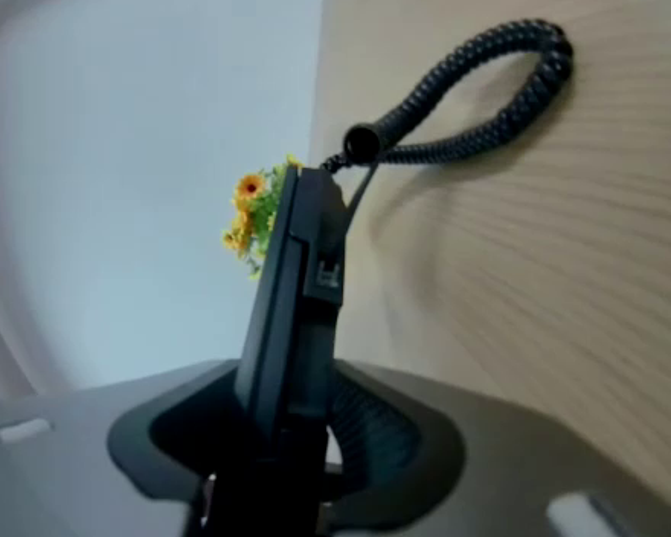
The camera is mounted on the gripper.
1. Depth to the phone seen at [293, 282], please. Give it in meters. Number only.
0.105
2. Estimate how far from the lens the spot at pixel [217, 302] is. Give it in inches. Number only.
32.4
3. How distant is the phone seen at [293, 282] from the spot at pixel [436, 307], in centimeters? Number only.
9.4
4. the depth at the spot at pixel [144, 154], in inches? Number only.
20.9
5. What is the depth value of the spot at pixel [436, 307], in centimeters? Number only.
14.5
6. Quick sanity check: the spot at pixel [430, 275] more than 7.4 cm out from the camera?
Yep
